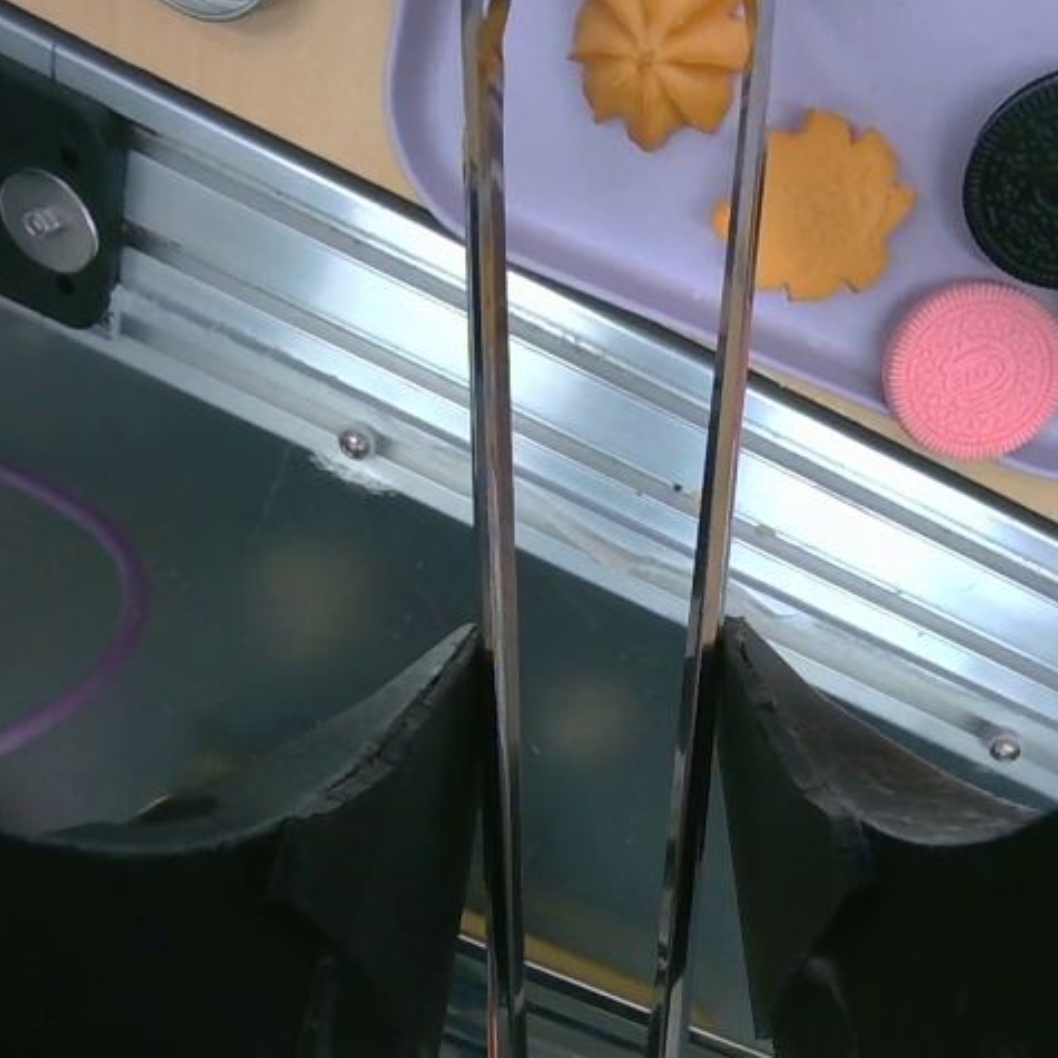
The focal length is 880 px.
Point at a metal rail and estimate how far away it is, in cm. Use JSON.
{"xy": [921, 591], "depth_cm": 27.6}
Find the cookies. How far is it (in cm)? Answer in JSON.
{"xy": [816, 206], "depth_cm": 20.4}
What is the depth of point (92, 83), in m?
0.237
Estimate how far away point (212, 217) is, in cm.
25.3
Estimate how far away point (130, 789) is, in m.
0.410
